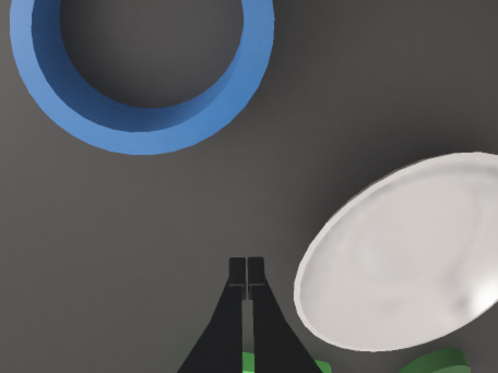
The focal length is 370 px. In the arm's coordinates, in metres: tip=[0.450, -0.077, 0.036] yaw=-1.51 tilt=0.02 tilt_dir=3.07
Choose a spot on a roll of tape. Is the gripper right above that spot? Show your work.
Roll of tape: pixel (102, 111)
Where the gripper would land: (245, 188)
Offset right in the picture ≈ -0.056 m
Offset up in the picture ≈ 0.048 m
Picture right, in the arm's axes = (cos(yaw), sin(yaw)) = (cos(-1.51), sin(-1.51)) = (0.061, -0.998)
Picture up, in the arm's axes = (-sin(yaw), cos(yaw)) = (0.998, 0.061)
Move = offset right × picture right + offset up × picture up = -0.056 × (0.061, -0.998) + 0.048 × (0.998, 0.061) = (0.044, 0.059) m
Target = tip + move = (0.450, -0.077) + (0.044, 0.059) = (0.494, -0.018) m
Distance to move = √(0.044² + 0.059²) = 0.074 m
Lined up (within 0.02 m)? 0.074 ≥ 0.02, so no
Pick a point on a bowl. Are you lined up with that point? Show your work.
Bowl: pixel (419, 252)
Where the gripper would land: (245, 188)
Offset right in the picture ≈ 0.101 m
Offset up in the picture ≈ -0.044 m
Picture right, in the arm's axes = (cos(yaw), sin(yaw)) = (cos(-1.51), sin(-1.51)) = (0.061, -0.998)
Picture up, in the arm's axes = (-sin(yaw), cos(yaw)) = (0.998, 0.061)
Move = offset right × picture right + offset up × picture up = 0.101 × (0.061, -0.998) + (-0.044) × (0.998, 0.061) = (-0.038, -0.103) m
Target = tip + move = (0.450, -0.077) + (-0.038, -0.103) = (0.412, -0.180) m
Distance to move = √((-0.038)² + (-0.103)²) = 0.110 m
Lined up (within 0.02 m)? 0.110 ≥ 0.02, so no
